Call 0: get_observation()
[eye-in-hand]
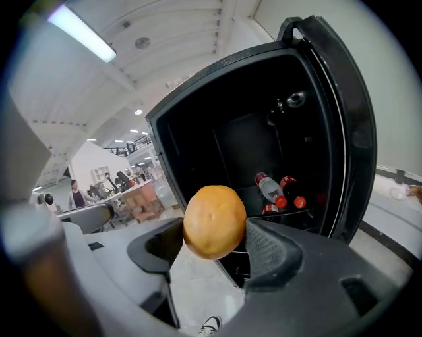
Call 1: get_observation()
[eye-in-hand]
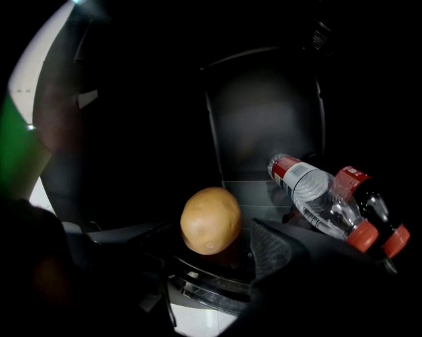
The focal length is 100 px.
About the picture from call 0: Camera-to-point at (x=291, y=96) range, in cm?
13.3 cm, roughly.
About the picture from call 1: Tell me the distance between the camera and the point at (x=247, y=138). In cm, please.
Maybe 24.8 cm.
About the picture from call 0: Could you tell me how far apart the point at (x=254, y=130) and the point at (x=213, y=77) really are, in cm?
I'd say 33.0 cm.
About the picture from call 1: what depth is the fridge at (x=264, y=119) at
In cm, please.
Maybe 21.5 cm.
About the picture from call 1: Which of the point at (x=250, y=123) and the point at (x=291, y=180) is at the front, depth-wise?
The point at (x=291, y=180) is closer to the camera.
